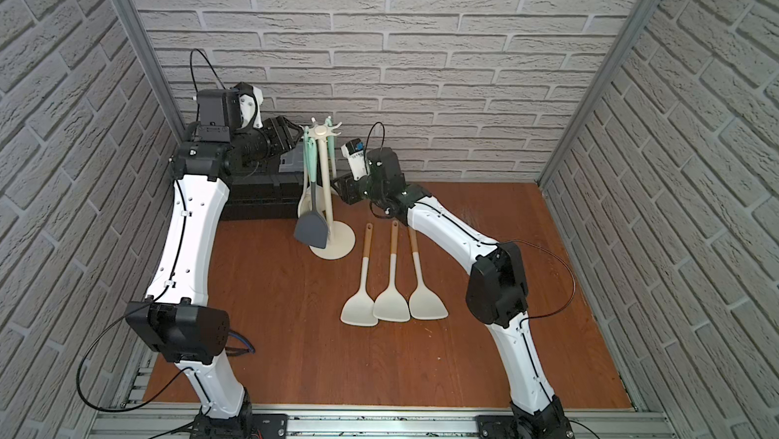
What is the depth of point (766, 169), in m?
0.581
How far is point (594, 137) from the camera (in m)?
1.016
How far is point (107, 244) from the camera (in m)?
0.792
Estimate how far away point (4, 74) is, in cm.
54.9
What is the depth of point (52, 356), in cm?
65.2
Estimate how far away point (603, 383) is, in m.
0.833
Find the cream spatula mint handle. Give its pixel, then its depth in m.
(331, 141), 0.830 m
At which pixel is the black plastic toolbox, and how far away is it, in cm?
(260, 196), 102.6 cm
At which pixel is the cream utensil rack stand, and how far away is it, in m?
(341, 241), 1.066 m
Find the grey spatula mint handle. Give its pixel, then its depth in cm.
(311, 228), 91.6 cm
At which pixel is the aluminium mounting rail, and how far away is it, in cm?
(153, 435), 62.4 cm
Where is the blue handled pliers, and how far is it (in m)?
(230, 351), 0.868 m
